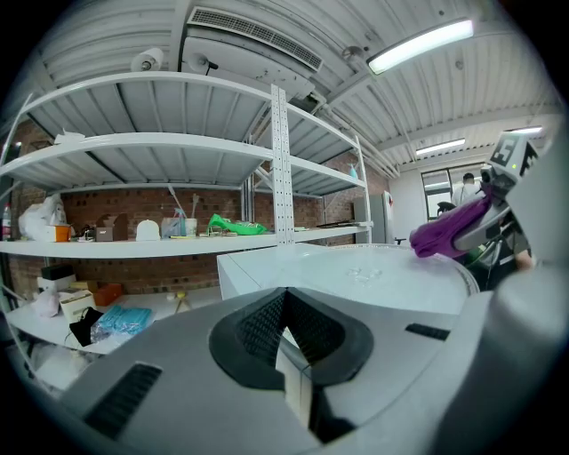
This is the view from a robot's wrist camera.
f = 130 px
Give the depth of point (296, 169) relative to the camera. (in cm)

86.2 cm.

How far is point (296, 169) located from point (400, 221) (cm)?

512.0 cm.

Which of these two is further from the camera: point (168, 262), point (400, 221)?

Point (400, 221).

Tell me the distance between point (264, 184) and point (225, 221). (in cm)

68.0 cm.

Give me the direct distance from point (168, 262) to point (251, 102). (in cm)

131.6 cm.

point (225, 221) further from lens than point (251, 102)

No.

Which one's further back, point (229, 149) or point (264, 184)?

Point (264, 184).

